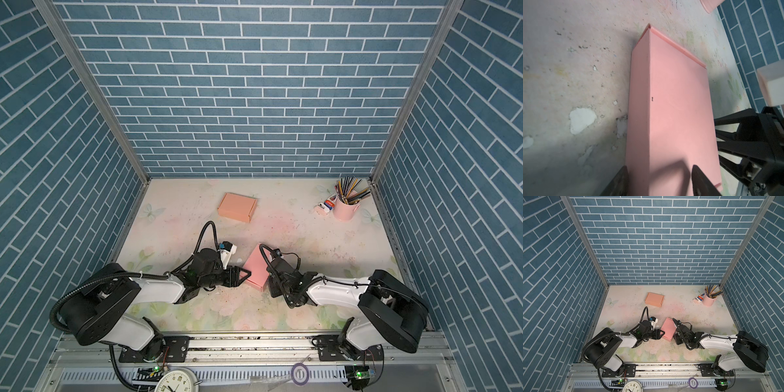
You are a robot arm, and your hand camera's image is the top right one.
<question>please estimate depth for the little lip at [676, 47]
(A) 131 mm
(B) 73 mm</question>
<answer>A</answer>
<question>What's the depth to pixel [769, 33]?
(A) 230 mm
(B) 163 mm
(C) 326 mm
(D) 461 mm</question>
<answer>D</answer>
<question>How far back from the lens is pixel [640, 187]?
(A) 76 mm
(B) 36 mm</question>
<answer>A</answer>
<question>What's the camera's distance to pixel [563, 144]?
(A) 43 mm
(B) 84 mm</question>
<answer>B</answer>
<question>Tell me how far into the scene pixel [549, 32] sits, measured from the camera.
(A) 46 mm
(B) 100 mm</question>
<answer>B</answer>
